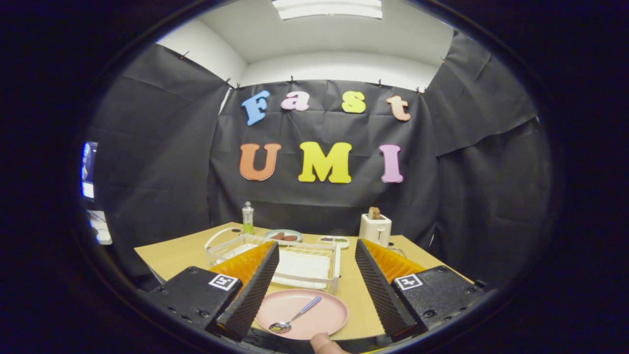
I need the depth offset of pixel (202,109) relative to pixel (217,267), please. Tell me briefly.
It's 769 mm deeper.
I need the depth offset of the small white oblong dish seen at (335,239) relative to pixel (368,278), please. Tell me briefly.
It's 698 mm deeper.
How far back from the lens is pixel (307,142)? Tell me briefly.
Its depth is about 1046 mm.
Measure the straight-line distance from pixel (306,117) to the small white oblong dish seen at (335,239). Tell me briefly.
The distance is about 947 mm.
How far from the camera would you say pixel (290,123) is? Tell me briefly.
About 1068 mm from the camera.
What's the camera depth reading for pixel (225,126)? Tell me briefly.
Looks like 1035 mm.
